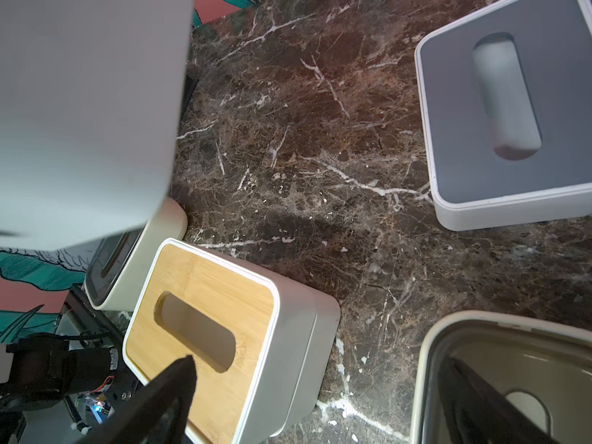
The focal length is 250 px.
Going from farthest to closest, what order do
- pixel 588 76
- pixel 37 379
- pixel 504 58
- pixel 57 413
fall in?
1. pixel 57 413
2. pixel 37 379
3. pixel 504 58
4. pixel 588 76

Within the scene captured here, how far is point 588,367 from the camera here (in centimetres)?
12.1

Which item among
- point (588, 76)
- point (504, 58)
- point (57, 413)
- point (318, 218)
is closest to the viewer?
point (588, 76)

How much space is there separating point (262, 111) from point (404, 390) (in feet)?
1.42

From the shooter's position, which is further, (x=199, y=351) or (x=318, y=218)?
(x=318, y=218)

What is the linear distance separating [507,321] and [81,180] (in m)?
0.22

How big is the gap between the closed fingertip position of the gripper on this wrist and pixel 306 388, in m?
0.17

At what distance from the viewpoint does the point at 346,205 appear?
309 mm

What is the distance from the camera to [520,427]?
0.187 feet

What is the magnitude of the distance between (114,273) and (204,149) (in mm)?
258

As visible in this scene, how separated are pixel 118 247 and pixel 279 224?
28.8 centimetres

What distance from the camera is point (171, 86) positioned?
11.5cm

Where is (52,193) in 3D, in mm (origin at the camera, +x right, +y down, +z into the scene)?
(-75, -8, 83)

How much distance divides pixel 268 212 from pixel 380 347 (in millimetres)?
224

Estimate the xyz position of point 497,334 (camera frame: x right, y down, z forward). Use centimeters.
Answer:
(12.8, 6.6, 14.7)

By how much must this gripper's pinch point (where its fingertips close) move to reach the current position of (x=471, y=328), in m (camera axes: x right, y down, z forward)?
(0.108, 0.013, 0.061)

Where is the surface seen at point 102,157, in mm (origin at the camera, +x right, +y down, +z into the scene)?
(-66, -21, 92)

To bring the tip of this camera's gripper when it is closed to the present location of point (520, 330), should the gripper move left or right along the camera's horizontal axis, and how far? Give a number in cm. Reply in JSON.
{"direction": "right", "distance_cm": 13.1}

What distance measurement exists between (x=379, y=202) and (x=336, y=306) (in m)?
0.12

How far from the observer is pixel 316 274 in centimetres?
30.4

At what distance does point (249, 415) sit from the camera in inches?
6.67

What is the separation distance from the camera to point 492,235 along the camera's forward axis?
0.714 ft

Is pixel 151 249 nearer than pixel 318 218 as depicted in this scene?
No

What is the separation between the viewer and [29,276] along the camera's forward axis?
0.60 meters

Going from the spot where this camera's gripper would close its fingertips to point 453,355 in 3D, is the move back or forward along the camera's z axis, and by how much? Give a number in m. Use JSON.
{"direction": "forward", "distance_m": 0.062}

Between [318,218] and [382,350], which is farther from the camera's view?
[318,218]

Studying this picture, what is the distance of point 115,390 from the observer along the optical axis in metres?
0.44
